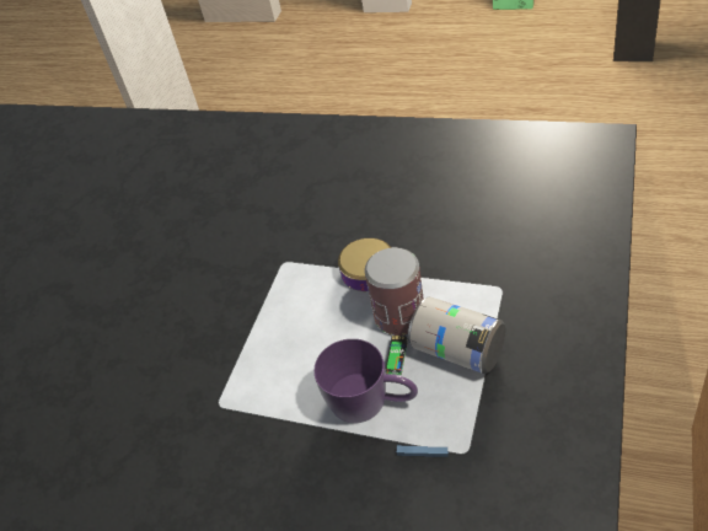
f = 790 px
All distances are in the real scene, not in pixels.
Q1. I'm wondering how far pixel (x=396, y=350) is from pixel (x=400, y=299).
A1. 0.077m

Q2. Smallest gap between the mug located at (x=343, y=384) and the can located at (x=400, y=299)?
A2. 0.066m

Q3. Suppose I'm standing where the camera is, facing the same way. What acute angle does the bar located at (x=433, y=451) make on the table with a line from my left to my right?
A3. 6°

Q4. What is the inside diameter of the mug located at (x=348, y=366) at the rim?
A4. 0.088m

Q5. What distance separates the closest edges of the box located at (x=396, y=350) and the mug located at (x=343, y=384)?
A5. 0.014m

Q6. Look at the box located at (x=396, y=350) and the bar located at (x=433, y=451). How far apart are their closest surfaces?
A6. 0.111m

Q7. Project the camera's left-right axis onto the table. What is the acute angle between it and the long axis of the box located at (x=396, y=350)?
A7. 79°

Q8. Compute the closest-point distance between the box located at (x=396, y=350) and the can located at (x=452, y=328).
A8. 0.011m

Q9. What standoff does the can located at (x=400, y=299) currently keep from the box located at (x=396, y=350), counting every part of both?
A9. 0.006m

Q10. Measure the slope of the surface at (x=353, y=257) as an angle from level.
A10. 0°

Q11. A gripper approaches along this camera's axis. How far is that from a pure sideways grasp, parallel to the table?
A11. 46°

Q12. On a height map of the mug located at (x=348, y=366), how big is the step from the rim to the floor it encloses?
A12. 0.068m

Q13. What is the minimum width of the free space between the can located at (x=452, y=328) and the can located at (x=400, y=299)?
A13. 0.008m

